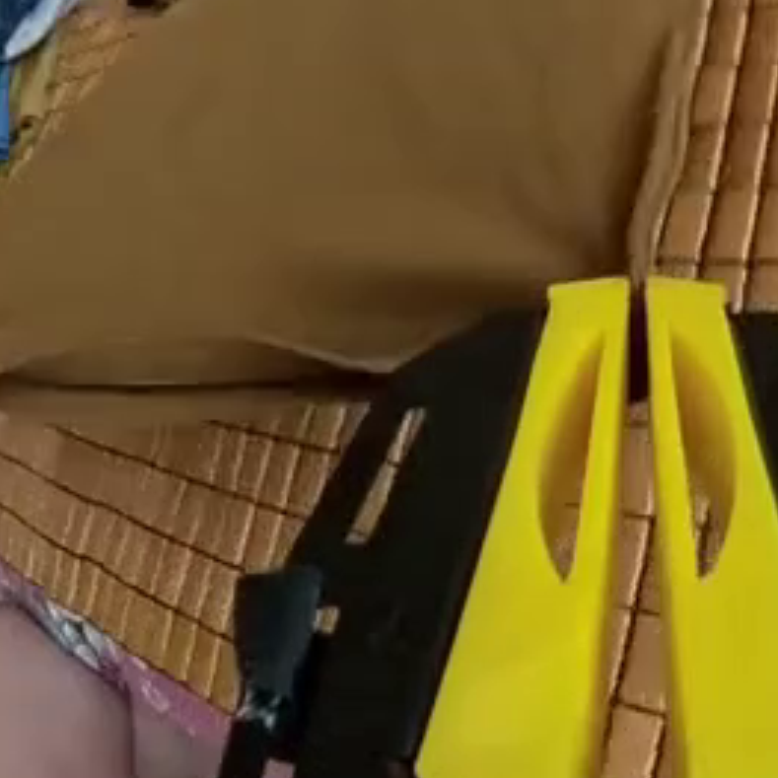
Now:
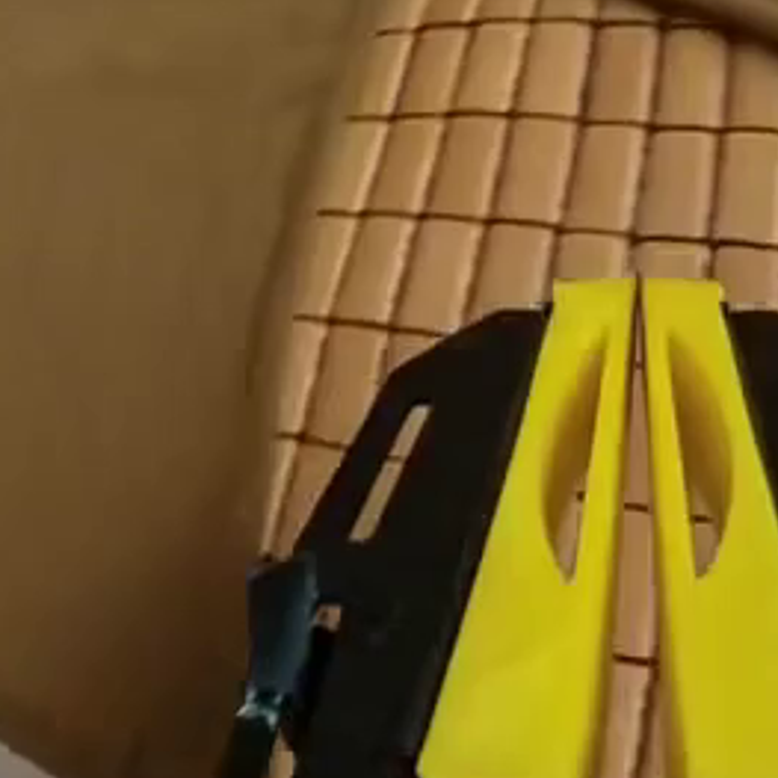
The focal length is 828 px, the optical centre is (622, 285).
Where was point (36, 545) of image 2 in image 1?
hidden
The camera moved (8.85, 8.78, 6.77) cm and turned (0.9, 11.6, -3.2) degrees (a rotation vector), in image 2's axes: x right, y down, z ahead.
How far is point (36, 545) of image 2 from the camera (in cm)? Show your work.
In image 1: hidden, so can't triangulate
Estimated depth ≈ 24.7 cm
